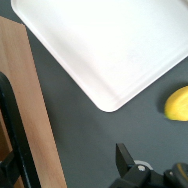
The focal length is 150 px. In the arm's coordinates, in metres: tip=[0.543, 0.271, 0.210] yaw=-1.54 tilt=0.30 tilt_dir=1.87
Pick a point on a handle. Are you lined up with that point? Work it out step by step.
Handle: at (11, 113)
Where the gripper would land: (102, 97)
Error right in the picture ≈ -0.026 m
Error up in the picture ≈ 0.049 m, after correcting for the viewing angle (in raw pixels, the point is below the landing spot)
Picture right, in the arm's axes = (cos(yaw), sin(yaw)) = (cos(-1.54), sin(-1.54)) = (0.031, -1.000)
Picture up, in the arm's axes = (-sin(yaw), cos(yaw)) = (1.000, 0.031)
Move = error right × picture right + error up × picture up = -0.026 × (0.031, -1.000) + 0.049 × (1.000, 0.031) = (0.048, 0.028) m
Target = tip + move = (0.543, 0.271) + (0.048, 0.028) = (0.591, 0.299) m
Length of the move = √(0.048² + 0.028²) = 0.056 m
Lined up (within 0.02 m)? 0.056 ≥ 0.02, so no
